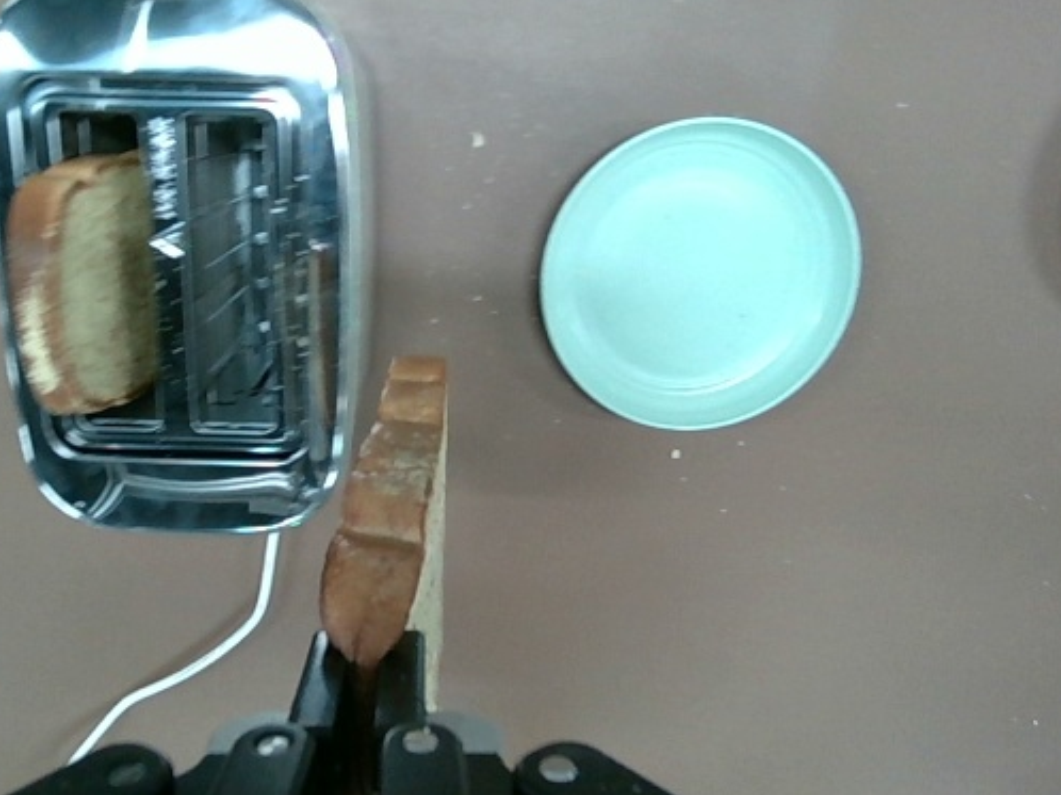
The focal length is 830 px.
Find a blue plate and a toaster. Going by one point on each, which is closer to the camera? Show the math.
Blue plate: pixel (702, 254), depth ≈ 52.9 cm
Toaster: pixel (201, 69), depth ≈ 32.9 cm
Depths: 32.9 < 52.9
Closer: toaster
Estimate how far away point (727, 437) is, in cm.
57.1
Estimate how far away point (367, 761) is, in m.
0.14
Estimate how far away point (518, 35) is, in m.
0.50
